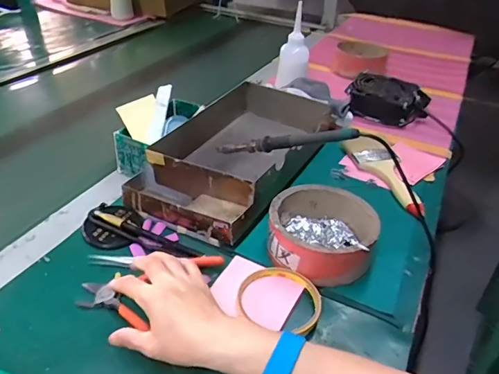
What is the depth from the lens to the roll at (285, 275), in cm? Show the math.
Edge pixels: (239, 286), (321, 309)
Physical size parallel to the image plane: about 8.9 cm
Size in the image = sqrt((321 - 239)^2 + (309 - 286)^2) = 85 px
Focal length: about 440 px
Depth = focal length * physical size / size in the image = 440 * 8.9 / 85 = 46.1 cm
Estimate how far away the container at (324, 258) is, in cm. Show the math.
Edge pixels: (268, 235), (379, 235)
Physical size parallel to the image plane: about 12.9 cm
Size in the image = 379 - 268 = 111 px
Depth = focal length * physical size / size in the image = 440 * 12.9 / 111 = 51.1 cm
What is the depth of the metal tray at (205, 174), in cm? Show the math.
Edge pixels: (283, 91), (168, 225)
Physical size parallel to the image plane: about 26.0 cm
Size in the image = sqrt((283 - 168)^2 + (225 - 91)^2) = 177 px
Depth = focal length * physical size / size in the image = 440 * 26.0 / 177 = 64.6 cm
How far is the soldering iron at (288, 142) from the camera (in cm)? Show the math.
Edge pixels: (217, 149), (360, 134)
Physical size parallel to the image plane: about 19.1 cm
Size in the image = sqrt((360 - 217)^2 + (149 - 134)^2) = 144 px
Depth = focal length * physical size / size in the image = 440 * 19.1 / 144 = 58.4 cm
